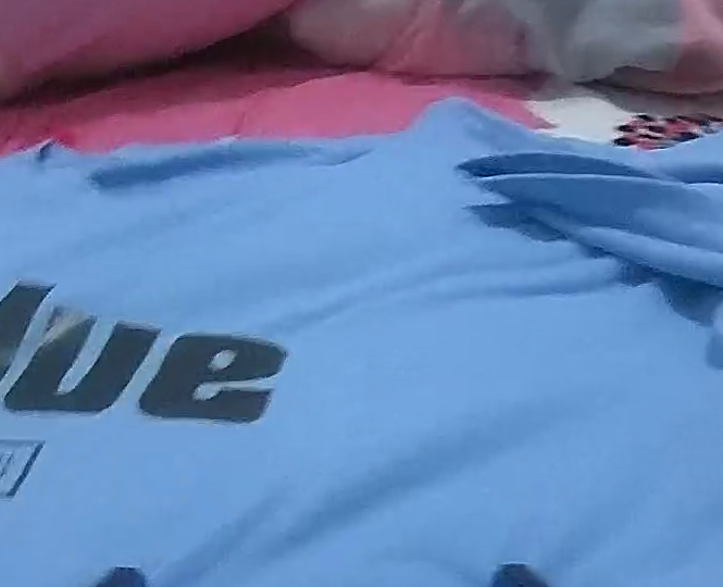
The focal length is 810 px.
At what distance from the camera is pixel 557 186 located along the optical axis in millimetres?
252

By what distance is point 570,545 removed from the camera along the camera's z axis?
14.1 cm

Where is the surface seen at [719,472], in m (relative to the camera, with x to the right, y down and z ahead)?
(0.078, 0.036, 0.160)

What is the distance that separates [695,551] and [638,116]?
293 mm

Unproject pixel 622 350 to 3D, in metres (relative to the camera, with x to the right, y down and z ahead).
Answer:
(0.065, 0.013, 0.195)

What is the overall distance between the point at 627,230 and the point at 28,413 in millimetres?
181

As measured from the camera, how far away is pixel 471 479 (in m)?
0.155

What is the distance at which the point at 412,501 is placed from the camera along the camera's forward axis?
14.9 cm

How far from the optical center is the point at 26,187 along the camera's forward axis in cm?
31.9

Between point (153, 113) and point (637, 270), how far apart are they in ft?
0.919

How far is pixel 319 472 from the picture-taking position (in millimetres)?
152

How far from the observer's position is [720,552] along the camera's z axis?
0.140 meters

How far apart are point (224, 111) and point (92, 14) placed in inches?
3.64

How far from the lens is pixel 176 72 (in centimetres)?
46.6

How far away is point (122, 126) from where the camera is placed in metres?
0.405

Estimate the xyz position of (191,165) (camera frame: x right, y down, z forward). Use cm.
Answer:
(-6.8, -5.3, 32.1)
